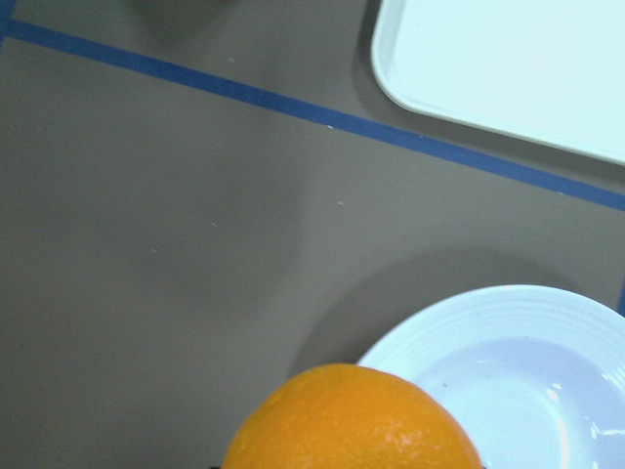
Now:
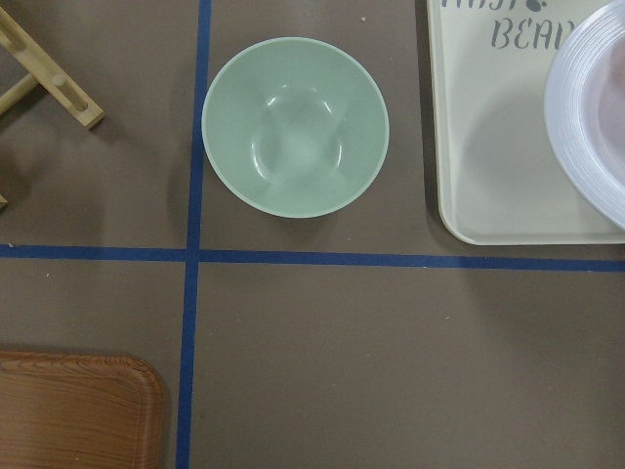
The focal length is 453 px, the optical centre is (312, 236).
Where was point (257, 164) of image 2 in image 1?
out of view
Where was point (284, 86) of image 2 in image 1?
out of view
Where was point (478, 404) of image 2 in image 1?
[352, 327]
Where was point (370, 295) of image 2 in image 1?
[243, 144]
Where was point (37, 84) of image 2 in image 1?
out of view
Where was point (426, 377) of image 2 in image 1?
[290, 274]
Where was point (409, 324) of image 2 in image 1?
[287, 198]
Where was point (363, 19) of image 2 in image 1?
out of view
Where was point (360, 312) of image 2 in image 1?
[223, 163]
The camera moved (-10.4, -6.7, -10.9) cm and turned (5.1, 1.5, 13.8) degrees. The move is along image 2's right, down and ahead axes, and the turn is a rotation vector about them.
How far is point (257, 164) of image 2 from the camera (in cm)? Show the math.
Same point in image 1: out of view, so can't triangulate
Depth by eye: about 36.0 cm
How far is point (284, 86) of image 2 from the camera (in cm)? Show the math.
Same point in image 1: out of view, so can't triangulate
Depth by eye: about 35.4 cm
